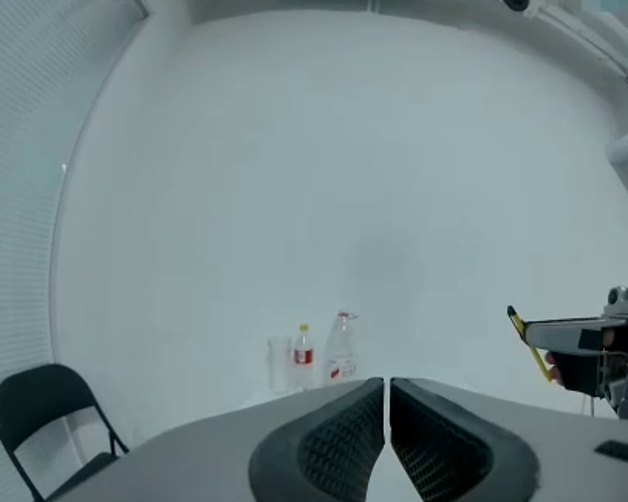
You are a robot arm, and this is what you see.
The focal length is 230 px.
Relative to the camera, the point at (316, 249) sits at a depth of 0.85 metres.
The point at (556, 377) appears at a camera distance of 0.14 metres.
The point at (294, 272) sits 0.85 metres from the camera.
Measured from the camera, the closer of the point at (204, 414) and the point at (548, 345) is the point at (548, 345).
